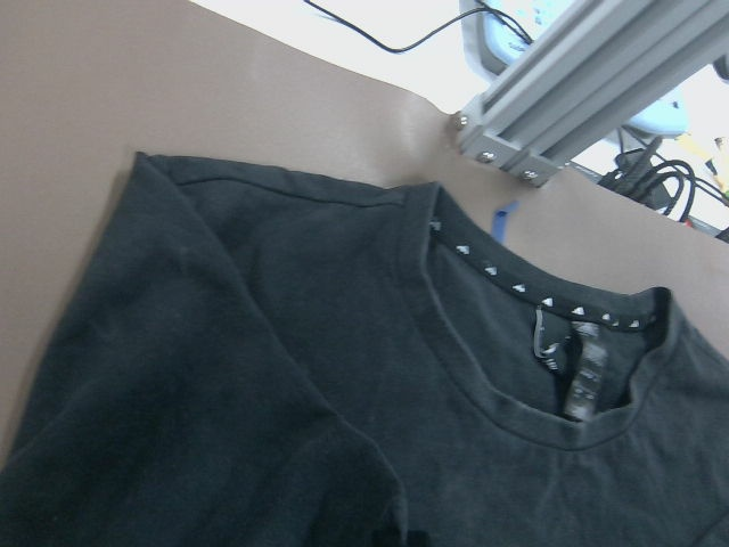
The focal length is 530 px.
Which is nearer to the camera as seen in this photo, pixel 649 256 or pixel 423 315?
pixel 423 315

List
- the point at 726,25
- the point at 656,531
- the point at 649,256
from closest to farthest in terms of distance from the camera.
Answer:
the point at 726,25 → the point at 656,531 → the point at 649,256

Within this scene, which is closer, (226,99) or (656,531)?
(226,99)

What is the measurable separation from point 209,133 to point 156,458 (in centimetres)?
14.7

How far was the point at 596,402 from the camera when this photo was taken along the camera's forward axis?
0.968 ft

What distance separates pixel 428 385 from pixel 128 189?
15.9 cm

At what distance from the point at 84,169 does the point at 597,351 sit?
0.881 feet

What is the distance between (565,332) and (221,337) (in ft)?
0.64

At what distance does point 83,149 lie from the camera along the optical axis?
8.75 inches

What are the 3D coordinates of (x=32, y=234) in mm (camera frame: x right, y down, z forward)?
(-127, -16, 202)

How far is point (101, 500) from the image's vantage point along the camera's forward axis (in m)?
0.18

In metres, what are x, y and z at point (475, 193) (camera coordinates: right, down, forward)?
(0.065, -0.049, 0.314)

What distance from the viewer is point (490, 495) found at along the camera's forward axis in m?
0.25

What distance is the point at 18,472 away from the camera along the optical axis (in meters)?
0.17

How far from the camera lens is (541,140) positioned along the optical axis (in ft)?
0.99

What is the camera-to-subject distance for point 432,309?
0.849 ft

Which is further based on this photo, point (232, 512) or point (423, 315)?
point (423, 315)

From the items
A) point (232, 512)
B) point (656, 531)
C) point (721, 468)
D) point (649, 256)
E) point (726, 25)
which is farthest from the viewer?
point (649, 256)

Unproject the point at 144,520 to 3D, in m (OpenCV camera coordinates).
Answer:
(-0.076, 0.084, 0.182)

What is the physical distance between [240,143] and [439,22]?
36.6cm

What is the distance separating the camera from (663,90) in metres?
0.26

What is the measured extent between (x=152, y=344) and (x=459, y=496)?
0.487 ft

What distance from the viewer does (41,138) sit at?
0.22 metres
